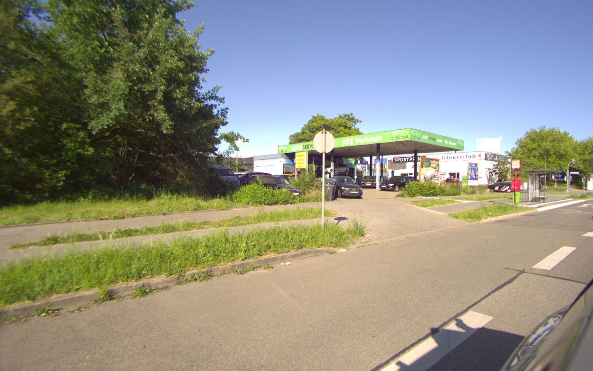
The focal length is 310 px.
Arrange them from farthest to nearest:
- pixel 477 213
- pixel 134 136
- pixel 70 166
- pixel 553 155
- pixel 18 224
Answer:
pixel 553 155
pixel 134 136
pixel 477 213
pixel 70 166
pixel 18 224

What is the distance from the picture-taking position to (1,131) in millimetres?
9525

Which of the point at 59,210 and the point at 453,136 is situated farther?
the point at 453,136

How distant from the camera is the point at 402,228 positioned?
33.3ft

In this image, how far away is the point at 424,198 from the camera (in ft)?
80.4

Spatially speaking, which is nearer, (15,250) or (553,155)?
(15,250)

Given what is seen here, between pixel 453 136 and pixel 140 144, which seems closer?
pixel 140 144

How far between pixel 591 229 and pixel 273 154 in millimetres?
35899

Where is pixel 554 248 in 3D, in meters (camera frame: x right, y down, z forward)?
(6.20, 1.51, 7.27)

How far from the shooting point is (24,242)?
6253mm

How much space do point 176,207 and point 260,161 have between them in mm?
34382

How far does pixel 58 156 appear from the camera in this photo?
35.9 feet

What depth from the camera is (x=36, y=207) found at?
9.83 meters

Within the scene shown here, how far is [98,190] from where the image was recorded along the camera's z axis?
12.3 m

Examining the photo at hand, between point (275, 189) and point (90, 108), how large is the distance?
30.2 feet

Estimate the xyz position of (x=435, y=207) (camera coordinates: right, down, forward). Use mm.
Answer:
(8160, 1422, 17494)

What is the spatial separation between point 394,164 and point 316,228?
2921 centimetres

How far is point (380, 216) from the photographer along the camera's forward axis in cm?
1300

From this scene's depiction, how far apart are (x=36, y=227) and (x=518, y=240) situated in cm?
1284

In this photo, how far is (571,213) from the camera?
16532mm

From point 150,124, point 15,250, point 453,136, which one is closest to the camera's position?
point 15,250

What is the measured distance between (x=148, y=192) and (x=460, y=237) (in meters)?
13.1

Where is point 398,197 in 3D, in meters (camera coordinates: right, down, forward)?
(8.40, 1.20, 24.24)
